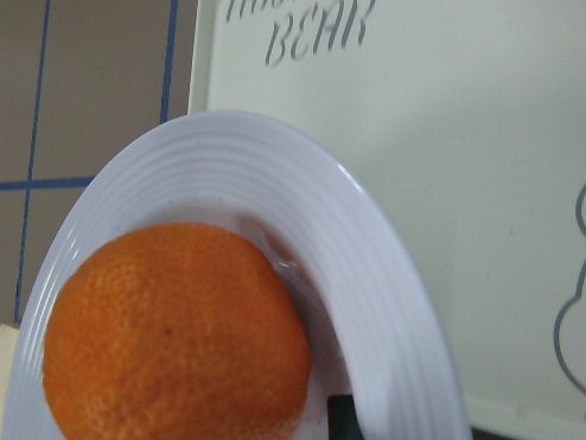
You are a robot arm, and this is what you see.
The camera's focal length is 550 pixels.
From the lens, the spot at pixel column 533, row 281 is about 22.1 cm away.
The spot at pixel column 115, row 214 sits 19.9 cm from the camera.
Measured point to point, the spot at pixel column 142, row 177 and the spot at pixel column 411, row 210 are 13.3 cm apart.
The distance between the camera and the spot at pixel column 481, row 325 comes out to 23.5 cm.
